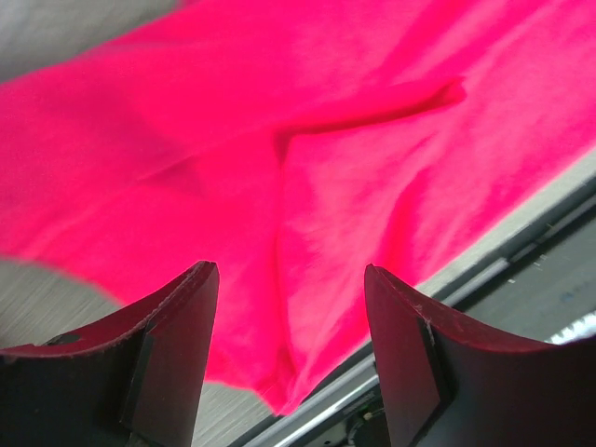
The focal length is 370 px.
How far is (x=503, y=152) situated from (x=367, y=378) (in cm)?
22.0

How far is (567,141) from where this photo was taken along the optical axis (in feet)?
0.692

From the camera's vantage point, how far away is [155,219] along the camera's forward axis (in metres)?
0.182

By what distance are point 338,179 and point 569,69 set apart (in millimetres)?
137

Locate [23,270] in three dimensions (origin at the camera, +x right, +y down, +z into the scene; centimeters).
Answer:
(-14.7, 2.4, 19.3)

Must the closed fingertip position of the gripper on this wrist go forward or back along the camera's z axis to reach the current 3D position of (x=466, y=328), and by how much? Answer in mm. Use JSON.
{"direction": "back", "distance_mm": 68}

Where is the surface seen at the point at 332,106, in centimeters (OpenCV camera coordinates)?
(1.6, -5.5, 17.0)

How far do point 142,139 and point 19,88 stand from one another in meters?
0.048

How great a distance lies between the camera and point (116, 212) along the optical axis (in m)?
0.177

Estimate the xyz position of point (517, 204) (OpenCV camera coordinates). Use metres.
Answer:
(0.135, -0.013, 0.224)

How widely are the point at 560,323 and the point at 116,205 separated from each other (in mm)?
364

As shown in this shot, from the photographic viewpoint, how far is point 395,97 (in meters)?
0.174

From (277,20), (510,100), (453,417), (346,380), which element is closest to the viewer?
(453,417)

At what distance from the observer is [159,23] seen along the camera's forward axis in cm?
13.9

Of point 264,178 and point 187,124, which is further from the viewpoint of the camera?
point 264,178

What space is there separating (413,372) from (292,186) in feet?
0.380

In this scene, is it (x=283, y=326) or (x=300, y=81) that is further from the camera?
(x=283, y=326)

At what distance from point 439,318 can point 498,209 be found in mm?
167

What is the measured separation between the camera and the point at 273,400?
9.67 inches

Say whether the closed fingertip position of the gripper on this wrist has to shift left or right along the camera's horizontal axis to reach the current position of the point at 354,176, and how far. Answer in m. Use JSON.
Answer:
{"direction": "right", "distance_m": 0.032}

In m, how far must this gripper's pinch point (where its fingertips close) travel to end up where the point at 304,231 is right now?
0.050

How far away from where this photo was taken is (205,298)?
0.416 feet

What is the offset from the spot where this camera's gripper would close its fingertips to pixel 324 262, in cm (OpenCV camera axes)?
(1.8, 0.2, 5.7)

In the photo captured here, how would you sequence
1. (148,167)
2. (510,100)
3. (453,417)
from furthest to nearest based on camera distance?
(510,100), (148,167), (453,417)

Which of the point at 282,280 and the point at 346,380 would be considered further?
the point at 346,380

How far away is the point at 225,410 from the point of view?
11.47 inches

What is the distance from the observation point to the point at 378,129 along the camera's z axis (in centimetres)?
17.5
